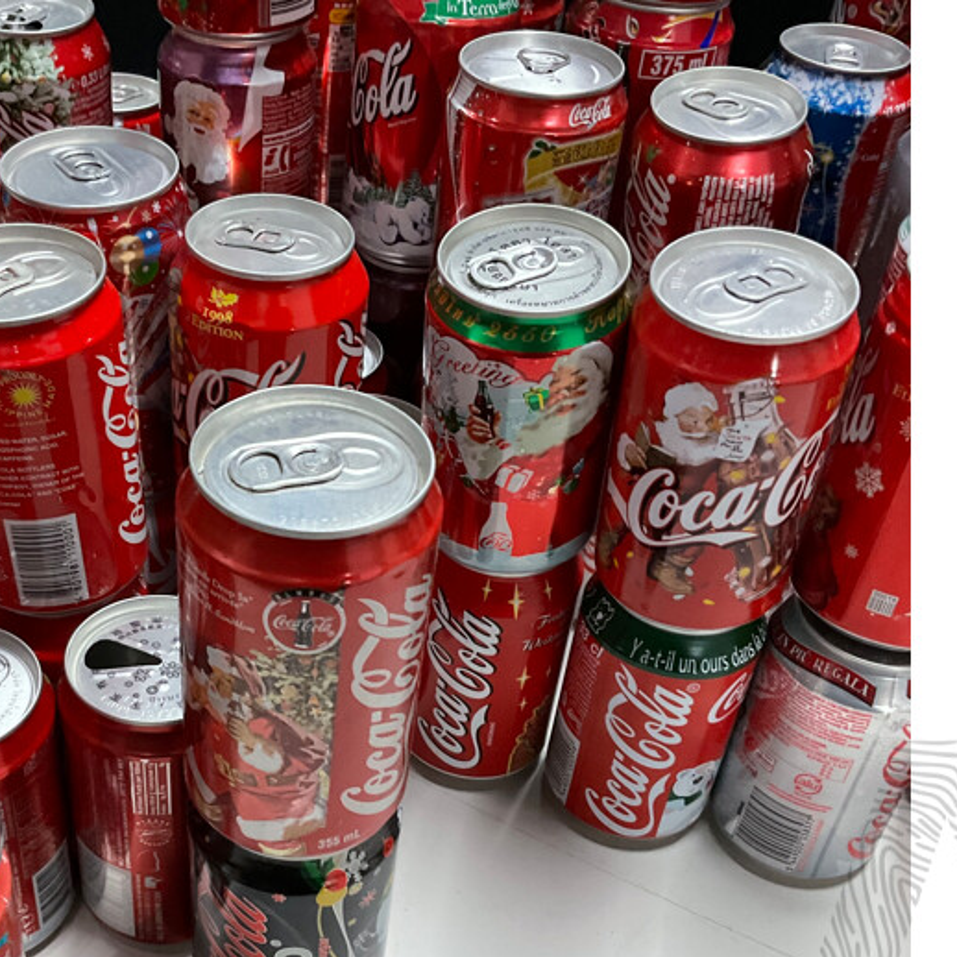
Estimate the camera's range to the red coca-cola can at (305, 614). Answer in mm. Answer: 375 mm
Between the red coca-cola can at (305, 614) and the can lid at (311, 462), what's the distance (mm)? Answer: 47 mm
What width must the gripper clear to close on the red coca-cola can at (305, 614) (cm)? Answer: 6.0 cm
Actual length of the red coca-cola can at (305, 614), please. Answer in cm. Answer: 11.5 cm
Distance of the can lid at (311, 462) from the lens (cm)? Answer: 40.2 cm
